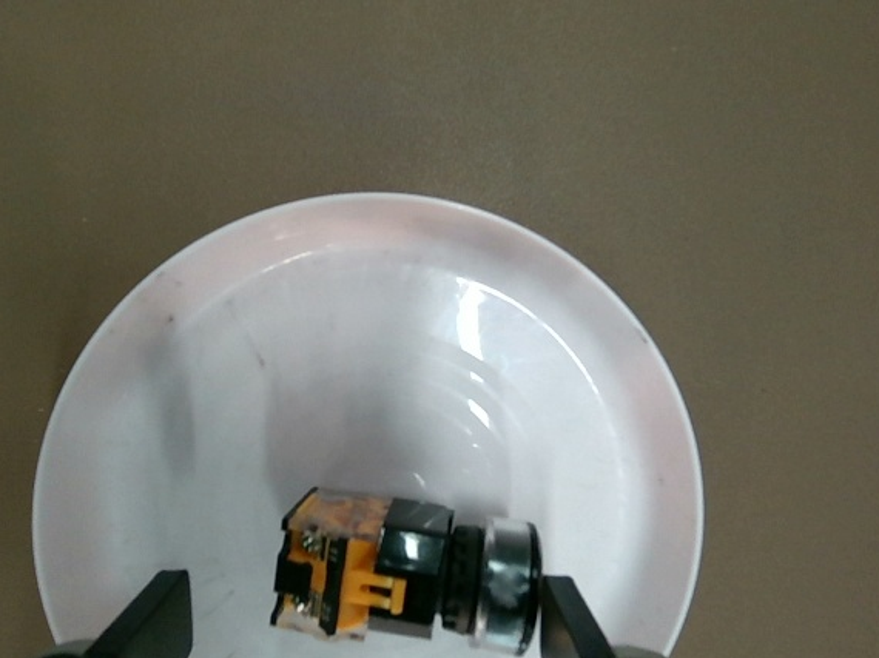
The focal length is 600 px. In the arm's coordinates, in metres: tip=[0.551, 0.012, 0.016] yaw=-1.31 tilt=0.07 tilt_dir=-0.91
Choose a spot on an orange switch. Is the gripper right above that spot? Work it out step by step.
Orange switch: at (407, 578)
Going straight down, the gripper lands at: (371, 589)
Gap right in the picture ≈ 0.008 m
Gap up in the picture ≈ 0.012 m
Picture right, in the arm's axes = (cos(yaw), sin(yaw)) = (cos(-1.31), sin(-1.31)) = (0.258, -0.966)
Picture up, in the arm's axes = (-sin(yaw), cos(yaw)) = (0.966, 0.258)
Move = gap right × picture right + gap up × picture up = 0.008 × (0.258, -0.966) + 0.012 × (0.966, 0.258) = (0.014, -0.005) m
Goal = tip + move = (0.551, 0.012) + (0.014, -0.005) = (0.565, 0.007) m
Distance to move = √(0.014² + (-0.005)²) = 0.015 m
Lined up (within 0.02 m)? 0.015 < 0.02, so yes
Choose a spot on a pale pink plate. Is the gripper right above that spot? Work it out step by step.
Pale pink plate: at (377, 339)
Going straight down, the gripper lands at: (371, 589)
Gap right in the picture ≈ 0.003 m
Gap up in the picture ≈ 0.068 m
Picture right, in the arm's axes = (cos(yaw), sin(yaw)) = (cos(-1.31), sin(-1.31)) = (0.258, -0.966)
Picture up, in the arm's axes = (-sin(yaw), cos(yaw)) = (0.966, 0.258)
Move = gap right × picture right + gap up × picture up = 0.003 × (0.258, -0.966) + 0.068 × (0.966, 0.258) = (0.066, 0.015) m
Goal = tip + move = (0.551, 0.012) + (0.066, 0.015) = (0.617, 0.027) m
Distance to move = √(0.066² + 0.015²) = 0.068 m
Lined up (within 0.02 m)? 0.068 ≥ 0.02, so no
